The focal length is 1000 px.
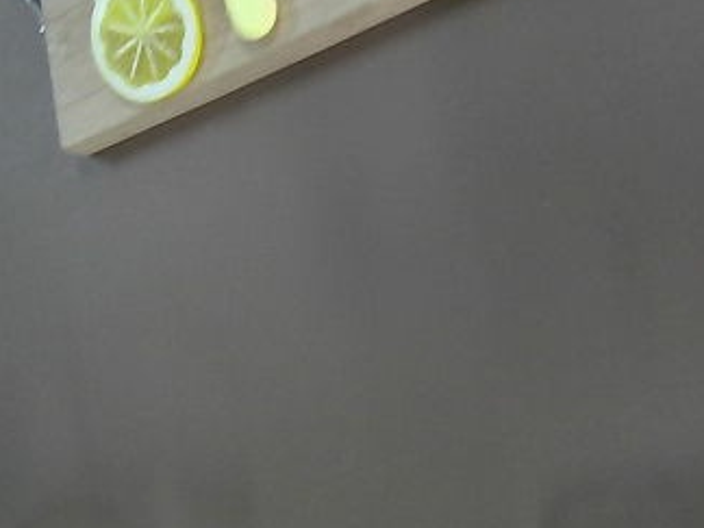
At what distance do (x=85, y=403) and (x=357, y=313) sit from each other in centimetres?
15.7

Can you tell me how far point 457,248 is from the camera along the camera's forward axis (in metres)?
0.385

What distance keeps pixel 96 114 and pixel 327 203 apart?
0.418 ft

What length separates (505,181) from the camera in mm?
376

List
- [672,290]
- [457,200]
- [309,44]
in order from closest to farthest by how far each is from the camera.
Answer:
[672,290], [457,200], [309,44]

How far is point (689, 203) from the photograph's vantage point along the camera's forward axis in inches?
13.35

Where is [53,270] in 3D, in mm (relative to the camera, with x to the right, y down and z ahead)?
(-147, 3, 502)

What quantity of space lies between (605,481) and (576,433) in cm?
1.9

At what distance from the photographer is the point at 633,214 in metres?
0.349

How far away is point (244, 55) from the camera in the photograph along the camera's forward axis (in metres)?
0.426

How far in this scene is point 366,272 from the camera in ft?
1.330

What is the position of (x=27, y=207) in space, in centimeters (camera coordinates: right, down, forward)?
(-16.5, -2.9, 51.6)

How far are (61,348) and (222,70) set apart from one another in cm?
16.4

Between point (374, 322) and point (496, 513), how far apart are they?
8.8cm

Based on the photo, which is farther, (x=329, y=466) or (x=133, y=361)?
(x=133, y=361)

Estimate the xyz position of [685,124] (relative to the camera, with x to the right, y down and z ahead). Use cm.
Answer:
(11.5, -4.8, 34.1)

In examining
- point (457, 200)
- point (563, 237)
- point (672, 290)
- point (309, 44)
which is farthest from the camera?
point (309, 44)

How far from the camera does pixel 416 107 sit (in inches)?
15.70

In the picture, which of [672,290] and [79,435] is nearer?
[672,290]

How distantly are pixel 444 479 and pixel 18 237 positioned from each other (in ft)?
0.865

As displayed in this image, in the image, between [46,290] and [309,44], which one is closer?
[309,44]

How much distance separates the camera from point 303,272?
0.422m

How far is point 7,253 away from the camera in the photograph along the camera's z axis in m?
0.521
